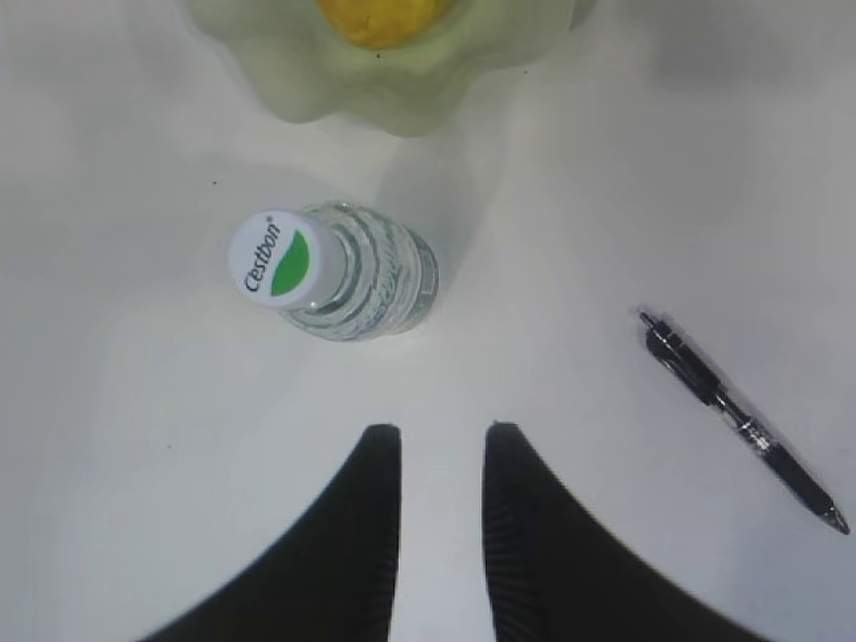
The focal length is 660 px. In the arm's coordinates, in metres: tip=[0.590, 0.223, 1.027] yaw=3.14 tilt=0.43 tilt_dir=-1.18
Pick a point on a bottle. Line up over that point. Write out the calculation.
Bottle: pixel (345, 273)
Spot straight below the gripper: (513, 369)
Gap right in the picture ≈ -0.048 m
Gap up in the picture ≈ 0.043 m
Picture right, in the arm's axes = (cos(yaw), sin(yaw)) = (cos(3.14), sin(3.14)) = (-1.000, 0.002)
Picture up, in the arm's axes = (-sin(yaw), cos(yaw)) = (-0.002, -1.000)
Move = gap right × picture right + gap up × picture up = -0.048 × (-1.000, 0.002) + 0.043 × (-0.002, -1.000) = (0.048, -0.043) m
New position = tip + move = (0.590, 0.223) + (0.048, -0.043) = (0.638, 0.180) m
Length of the move = √(0.048² + (-0.043)²) = 0.064 m
Lined up before moving (within 0.02 m)? 0.064 ≥ 0.02, so no
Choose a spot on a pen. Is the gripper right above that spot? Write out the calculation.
Pen: pixel (664, 341)
Spot straight below the gripper: (513, 369)
Gap right in the picture ≈ 0.078 m
Gap up in the picture ≈ 0.017 m
Picture right, in the arm's axes = (cos(yaw), sin(yaw)) = (cos(3.14), sin(3.14)) = (-1.000, 0.002)
Picture up, in the arm's axes = (-sin(yaw), cos(yaw)) = (-0.002, -1.000)
Move = gap right × picture right + gap up × picture up = 0.078 × (-1.000, 0.002) + 0.017 × (-0.002, -1.000) = (-0.078, -0.017) m
New position = tip + move = (0.590, 0.223) + (-0.078, -0.017) = (0.512, 0.206) m
Length of the move = √((-0.078)² + (-0.017)²) = 0.080 m
Lined up (within 0.02 m)? 0.080 ≥ 0.02, so no
